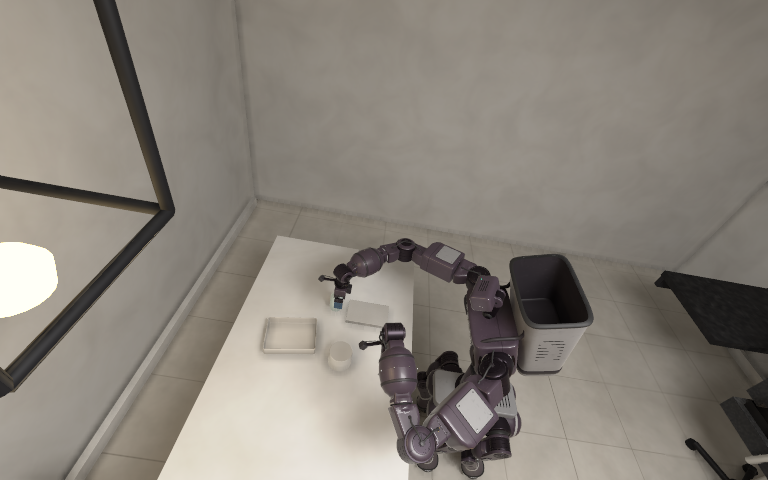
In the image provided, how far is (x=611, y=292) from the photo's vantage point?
3448 millimetres

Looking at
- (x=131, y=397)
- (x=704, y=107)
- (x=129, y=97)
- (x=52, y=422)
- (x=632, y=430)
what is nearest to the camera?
(x=129, y=97)

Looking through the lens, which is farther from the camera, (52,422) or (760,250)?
(760,250)

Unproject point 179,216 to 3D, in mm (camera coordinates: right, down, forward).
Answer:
(-1348, -155, 2322)

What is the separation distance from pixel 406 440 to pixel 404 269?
125.5cm

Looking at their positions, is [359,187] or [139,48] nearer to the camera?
[139,48]

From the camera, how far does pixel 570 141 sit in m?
3.007

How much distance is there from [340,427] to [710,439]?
2.722 m

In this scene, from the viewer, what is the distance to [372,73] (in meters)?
2.787

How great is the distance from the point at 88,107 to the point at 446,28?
222.5cm

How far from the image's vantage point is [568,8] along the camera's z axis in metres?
2.410

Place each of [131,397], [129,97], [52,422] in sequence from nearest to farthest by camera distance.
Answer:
[129,97]
[52,422]
[131,397]

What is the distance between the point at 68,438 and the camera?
1695 millimetres

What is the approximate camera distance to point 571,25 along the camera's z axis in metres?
2.471

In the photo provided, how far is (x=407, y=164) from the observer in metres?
3.278

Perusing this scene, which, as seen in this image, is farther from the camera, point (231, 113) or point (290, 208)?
point (290, 208)

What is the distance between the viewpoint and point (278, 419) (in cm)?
145.1

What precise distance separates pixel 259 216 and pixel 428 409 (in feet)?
8.123

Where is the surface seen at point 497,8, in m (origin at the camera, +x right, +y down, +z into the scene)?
(0.787, -1.606, 2.444)

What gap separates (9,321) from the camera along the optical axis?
1.306 m

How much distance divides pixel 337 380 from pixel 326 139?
2.229m

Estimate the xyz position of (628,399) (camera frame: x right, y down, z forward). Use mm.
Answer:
(1800, 1174, 2593)

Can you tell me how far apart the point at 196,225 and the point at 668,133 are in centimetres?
379.8
